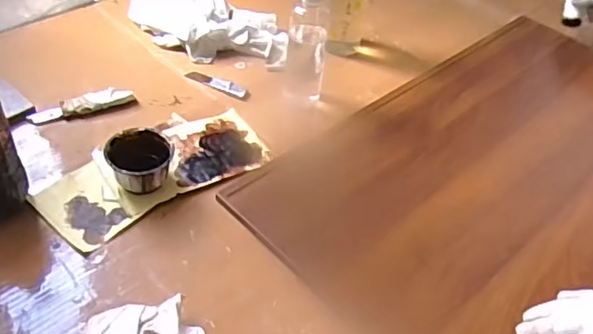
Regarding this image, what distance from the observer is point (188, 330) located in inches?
21.97

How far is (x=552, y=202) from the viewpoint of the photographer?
2.618 feet

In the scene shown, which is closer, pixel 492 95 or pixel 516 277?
pixel 516 277

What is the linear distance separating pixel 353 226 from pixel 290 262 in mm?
89

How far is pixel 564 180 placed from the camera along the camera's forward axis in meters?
0.83

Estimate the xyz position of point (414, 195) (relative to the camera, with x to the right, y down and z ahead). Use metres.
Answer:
(0.154, 0.037, 0.762)

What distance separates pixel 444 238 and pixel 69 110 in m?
0.55

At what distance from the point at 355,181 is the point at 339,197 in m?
0.04

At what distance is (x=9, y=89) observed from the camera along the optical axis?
2.762 ft

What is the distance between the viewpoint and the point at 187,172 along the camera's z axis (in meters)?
0.77

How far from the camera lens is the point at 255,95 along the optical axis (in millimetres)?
923

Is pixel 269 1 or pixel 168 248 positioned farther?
pixel 269 1

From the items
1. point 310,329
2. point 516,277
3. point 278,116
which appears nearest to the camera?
point 310,329

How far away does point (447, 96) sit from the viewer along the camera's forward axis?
3.093 feet

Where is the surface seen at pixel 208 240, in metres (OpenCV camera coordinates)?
(-0.105, 0.088, 0.695)

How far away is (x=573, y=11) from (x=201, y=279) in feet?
2.90

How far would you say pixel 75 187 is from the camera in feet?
2.42

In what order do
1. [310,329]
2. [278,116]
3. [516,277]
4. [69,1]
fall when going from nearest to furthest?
[310,329]
[516,277]
[278,116]
[69,1]

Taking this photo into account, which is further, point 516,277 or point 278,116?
point 278,116

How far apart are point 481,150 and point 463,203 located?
12.9 cm

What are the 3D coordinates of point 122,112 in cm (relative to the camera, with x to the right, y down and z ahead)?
(-25.7, -8.1, 85.8)

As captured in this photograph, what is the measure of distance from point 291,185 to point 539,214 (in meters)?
0.33

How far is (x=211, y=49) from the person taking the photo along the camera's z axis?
974mm
